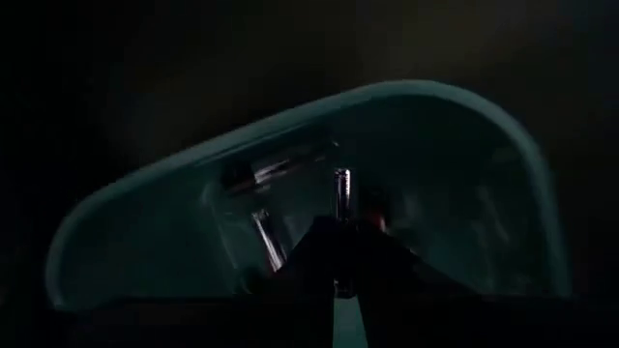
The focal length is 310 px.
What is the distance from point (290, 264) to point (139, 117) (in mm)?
89

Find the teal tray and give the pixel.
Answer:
[435, 97]

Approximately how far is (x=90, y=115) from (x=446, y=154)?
0.462ft

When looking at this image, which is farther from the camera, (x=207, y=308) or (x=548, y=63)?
(x=548, y=63)

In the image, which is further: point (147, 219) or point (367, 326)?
point (147, 219)

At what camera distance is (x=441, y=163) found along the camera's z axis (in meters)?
0.130

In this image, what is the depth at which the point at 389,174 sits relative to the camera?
0.428ft

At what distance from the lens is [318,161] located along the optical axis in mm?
128

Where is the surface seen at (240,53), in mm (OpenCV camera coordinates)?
(-26, -45, 113)

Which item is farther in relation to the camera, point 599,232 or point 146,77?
point 599,232

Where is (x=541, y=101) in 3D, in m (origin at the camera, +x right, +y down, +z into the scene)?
(0.091, -0.030, 0.123)

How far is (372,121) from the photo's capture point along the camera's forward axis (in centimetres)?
12.2

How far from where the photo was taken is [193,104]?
11.8 cm

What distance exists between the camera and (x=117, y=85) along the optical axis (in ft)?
0.378

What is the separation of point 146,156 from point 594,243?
20.3 centimetres

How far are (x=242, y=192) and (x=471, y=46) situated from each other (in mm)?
105

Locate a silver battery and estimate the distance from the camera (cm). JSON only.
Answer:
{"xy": [340, 191], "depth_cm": 9.9}

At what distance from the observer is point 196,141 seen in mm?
123

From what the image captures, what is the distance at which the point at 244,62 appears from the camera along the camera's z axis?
0.374 feet
